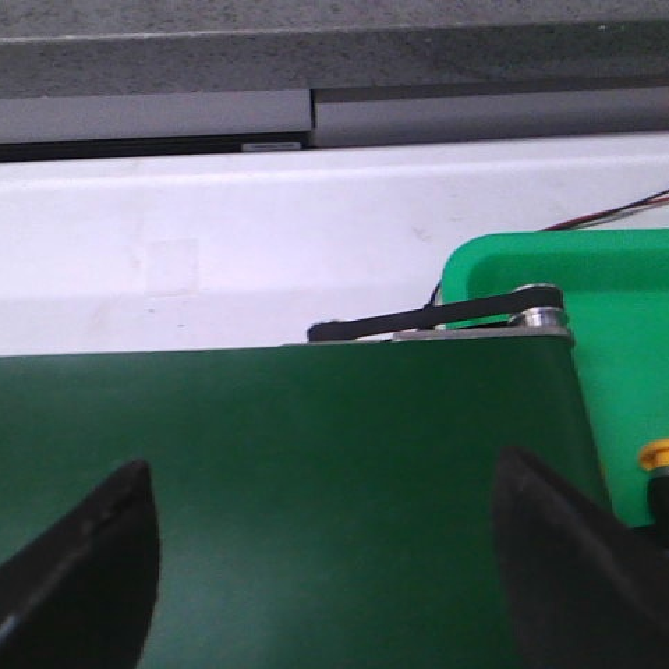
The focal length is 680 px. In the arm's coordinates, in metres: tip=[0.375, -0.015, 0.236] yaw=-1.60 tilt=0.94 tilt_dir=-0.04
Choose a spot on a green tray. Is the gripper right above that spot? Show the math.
Green tray: pixel (666, 305)
Where the gripper would land: (331, 645)
Error right in the picture ≈ 0.189 m
Error up in the picture ≈ 0.178 m
Picture right, in the arm's axes = (cos(yaw), sin(yaw)) = (cos(-1.60), sin(-1.60)) = (-0.029, -1.000)
Picture up, in the arm's axes = (-sin(yaw), cos(yaw)) = (1.000, -0.029)
Move = error right × picture right + error up × picture up = 0.189 × (-0.029, -1.000) + 0.178 × (1.000, -0.029) = (0.173, -0.194) m
Target = tip + move = (0.375, -0.015) + (0.173, -0.194) = (0.548, -0.209) m
Distance to move = √(0.173² + (-0.194)²) = 0.260 m
Lined up (within 0.02 m)? 0.260 ≥ 0.02, so no
